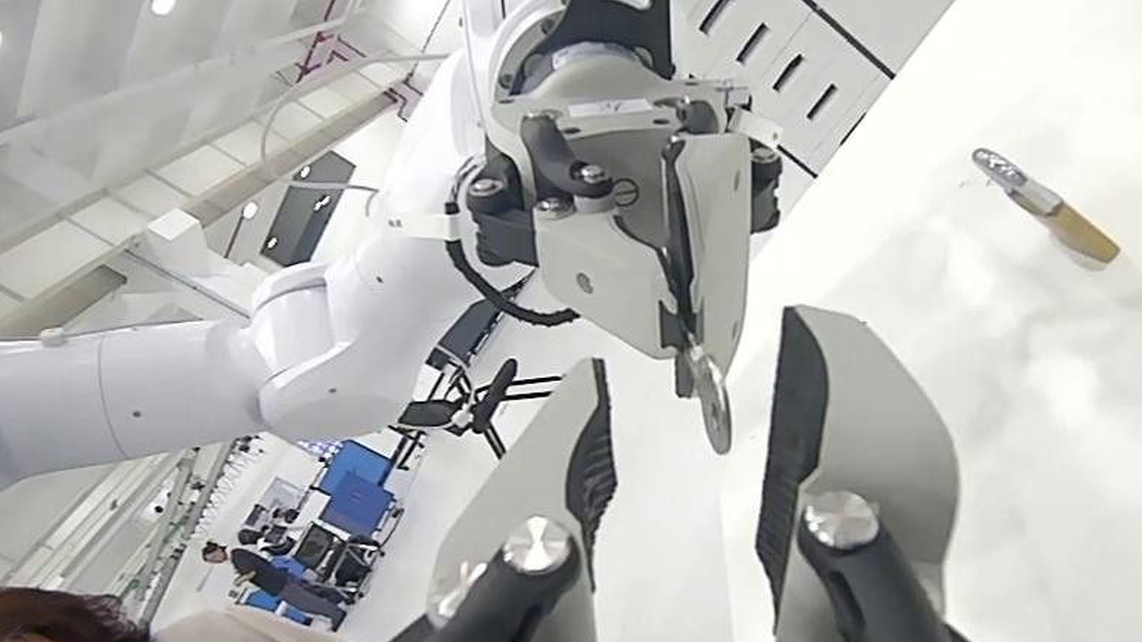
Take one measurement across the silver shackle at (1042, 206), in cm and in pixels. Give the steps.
True size ~ 6.9 cm
Opposite edges: (976, 150), (1110, 263)
Apparent size = sqrt((1110 - 976)**2 + (263 - 150)**2) = 175 px
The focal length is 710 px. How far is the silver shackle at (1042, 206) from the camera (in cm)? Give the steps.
Distance from the camera = focal length * true size / apparent size = 710 * 6.9 / 175 = 28.0 cm
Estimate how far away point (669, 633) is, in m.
1.998
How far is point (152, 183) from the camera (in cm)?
511.9
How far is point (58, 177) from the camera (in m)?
4.478
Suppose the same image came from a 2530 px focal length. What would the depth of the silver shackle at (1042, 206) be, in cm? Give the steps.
Distance from the camera = focal length * true size / apparent size = 2530 * 6.9 / 175 = 99.8 cm
